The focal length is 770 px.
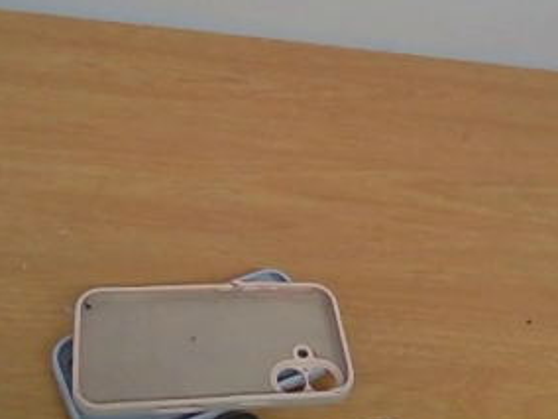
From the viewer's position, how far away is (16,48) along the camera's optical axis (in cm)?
61.6

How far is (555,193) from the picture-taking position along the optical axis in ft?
1.981

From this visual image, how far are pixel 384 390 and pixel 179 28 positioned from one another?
1.235 feet

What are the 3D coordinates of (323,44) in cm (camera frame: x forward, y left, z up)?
(69.5, -4.0, 15.1)

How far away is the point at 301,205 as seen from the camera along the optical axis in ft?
1.789

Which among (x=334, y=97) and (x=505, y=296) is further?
(x=334, y=97)

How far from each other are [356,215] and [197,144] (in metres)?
0.129

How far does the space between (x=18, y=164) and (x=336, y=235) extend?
0.736 ft

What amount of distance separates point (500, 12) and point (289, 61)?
19.4cm

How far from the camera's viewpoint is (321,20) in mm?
678

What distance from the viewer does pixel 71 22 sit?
2.139ft

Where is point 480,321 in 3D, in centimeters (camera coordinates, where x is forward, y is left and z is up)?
(50.1, -13.0, -7.2)

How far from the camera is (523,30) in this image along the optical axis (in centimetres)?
69.6

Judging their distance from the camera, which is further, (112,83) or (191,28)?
(191,28)

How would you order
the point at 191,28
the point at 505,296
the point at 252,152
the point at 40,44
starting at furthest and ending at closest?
the point at 191,28 > the point at 40,44 > the point at 252,152 > the point at 505,296

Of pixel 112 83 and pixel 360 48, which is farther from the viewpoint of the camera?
pixel 360 48

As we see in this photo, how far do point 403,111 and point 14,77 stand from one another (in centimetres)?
31.5

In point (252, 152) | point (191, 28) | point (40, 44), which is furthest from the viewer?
point (191, 28)

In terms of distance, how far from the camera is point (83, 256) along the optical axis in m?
0.482

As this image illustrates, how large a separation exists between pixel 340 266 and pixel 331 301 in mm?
54

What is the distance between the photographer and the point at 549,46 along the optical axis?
2.332 feet

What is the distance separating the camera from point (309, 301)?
1.534 ft

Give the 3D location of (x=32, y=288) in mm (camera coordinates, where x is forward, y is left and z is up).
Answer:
(459, 147, -46)
